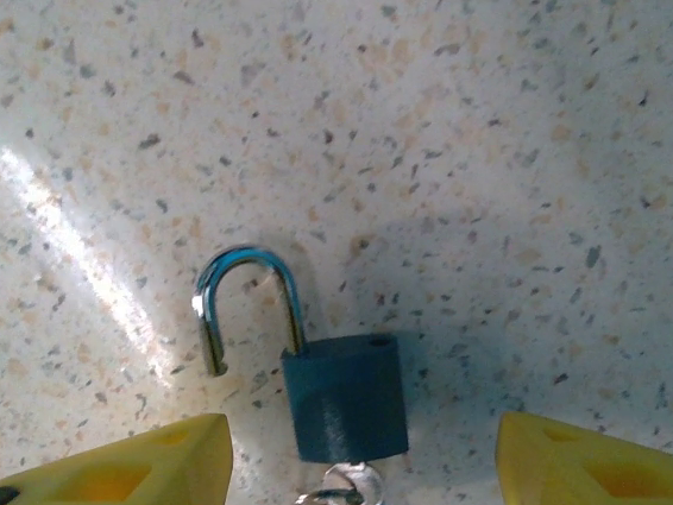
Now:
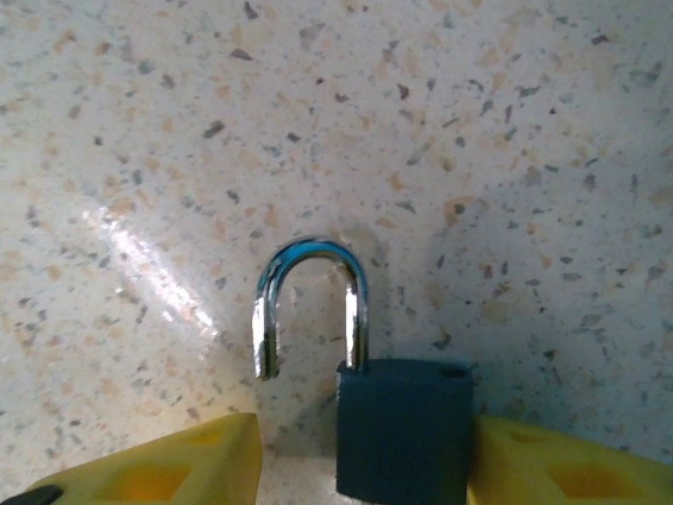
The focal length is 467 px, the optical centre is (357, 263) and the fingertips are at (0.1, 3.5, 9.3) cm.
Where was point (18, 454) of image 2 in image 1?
out of view
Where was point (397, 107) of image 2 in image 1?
[321, 149]
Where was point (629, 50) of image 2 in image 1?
[515, 135]
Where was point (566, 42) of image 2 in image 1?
[468, 119]
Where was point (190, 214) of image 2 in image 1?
[118, 216]
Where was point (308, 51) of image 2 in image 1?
[248, 86]
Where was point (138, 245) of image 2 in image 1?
[62, 237]
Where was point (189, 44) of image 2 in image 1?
[134, 58]
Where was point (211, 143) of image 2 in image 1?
[145, 153]
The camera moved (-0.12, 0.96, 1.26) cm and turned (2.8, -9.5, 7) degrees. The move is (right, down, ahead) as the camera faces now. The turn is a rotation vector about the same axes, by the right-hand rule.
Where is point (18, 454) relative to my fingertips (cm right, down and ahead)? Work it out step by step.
Same point in image 1: out of view, so can't triangulate
Depth ≈ 10.1 cm
Right of the camera = (x - centre x) · depth / focal length = (18 - 357) · 10.1 / 467 = -7.3 cm
Down from the camera = (y - centre y) · depth / focal length = (454 - 263) · 10.1 / 467 = 4.1 cm
Offset = (right, down, depth) - fingertips = (-7.3, 4.1, 10.1) - (0.1, 3.5, 9.3) = (-7.4, 0.6, 0.8) cm
Between the fingers? no
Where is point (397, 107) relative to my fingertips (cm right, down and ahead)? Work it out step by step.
Same point in image 1: (321, 149)
Lens distortion: small
Without the rotation = (321, 149) rotated by (-2.8, 9.5, -7) degrees = (386, 173)
Shift in y = 173 - 107 = 66 px
Pixels from centre = 173 - 263 = -90 px
Depth = (focal length · move down - pixels from centre · move ahead) / shift = (467 · 0.96 - (-90) · 1.26) / 66 = (448.32 - (-113.4)) / 66 = 561.72 / 66 = 8.5 cm
Right of the camera = (x - centre x) · depth / focal length = (397 - 357) · 8.5 / 467 = 0.7 cm
Down from the camera = (y - centre y) · depth / focal length = (107 - 263) · 8.5 / 467 = -2.8 cm
Offset = (right, down, depth) - fingertips = (0.7, -2.8, 8.5) - (0.1, 3.5, 9.3) = (0.6, -6.3, -0.8) cm
Between the fingers? no
